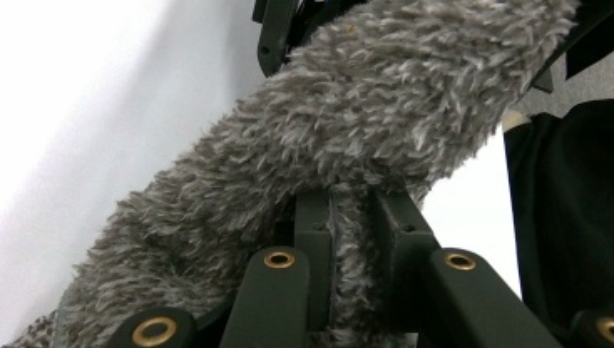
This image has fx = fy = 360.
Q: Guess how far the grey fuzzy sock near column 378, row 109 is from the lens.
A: approx. 8.6 cm
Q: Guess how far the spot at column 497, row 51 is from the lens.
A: approx. 8.1 cm
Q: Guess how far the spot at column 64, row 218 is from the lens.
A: approx. 12.9 cm
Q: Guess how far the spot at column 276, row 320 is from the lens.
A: approx. 5.6 cm
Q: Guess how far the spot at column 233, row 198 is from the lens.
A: approx. 9.7 cm
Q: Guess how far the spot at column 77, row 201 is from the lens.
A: approx. 13.2 cm
